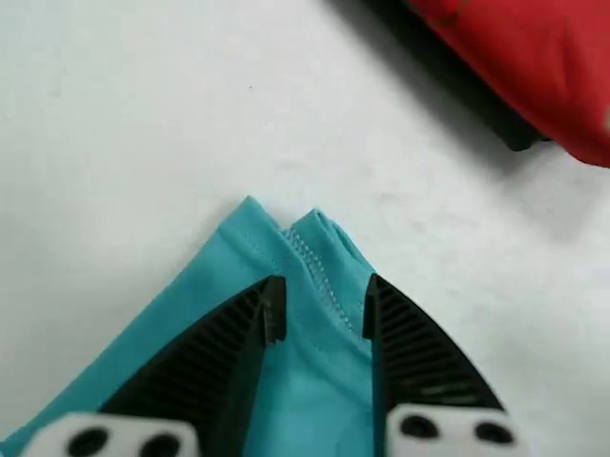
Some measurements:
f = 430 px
depth of the surface at 579,60
Answer:
14.7 cm.
Need depth of the surface at 600,247 from the camera.
Answer:
19.1 cm.
Report the depth value at the surface at 559,192.
Answer:
19.0 cm.
How far is it from the surface at 155,285 over to the surface at 360,85?
Answer:
13.2 cm.
Calculate the distance from the surface at 425,423 to the surface at 600,247.
Answer:
16.0 cm.
What distance separates the surface at 425,423 from the camera?
Answer:
7.6 cm.
